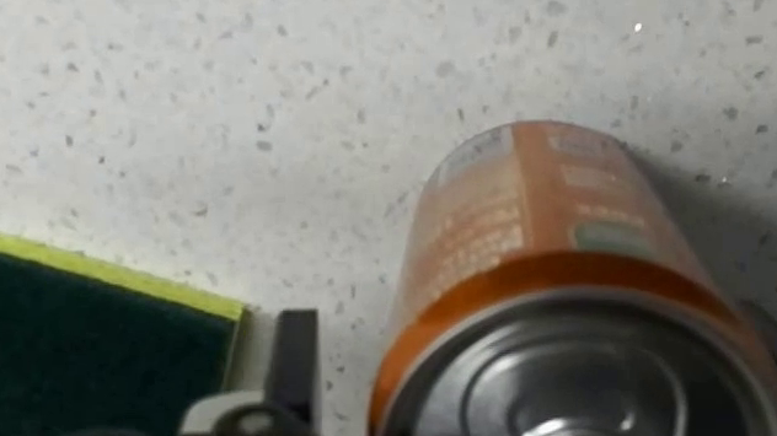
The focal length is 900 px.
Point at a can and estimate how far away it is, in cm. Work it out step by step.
Pixel: (579, 410)
Endpoints: (389, 332), (758, 335)
Span in pixels = √((758 - 389)² + (335 - 332)²) = 369 px
True span ≈ 5.0 cm
Distance = focal length × true span / span in pixels = 900 × 5.0 / 369 = 12.2 cm
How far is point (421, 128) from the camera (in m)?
0.208
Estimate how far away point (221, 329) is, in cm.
21.1
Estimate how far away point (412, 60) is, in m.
0.204
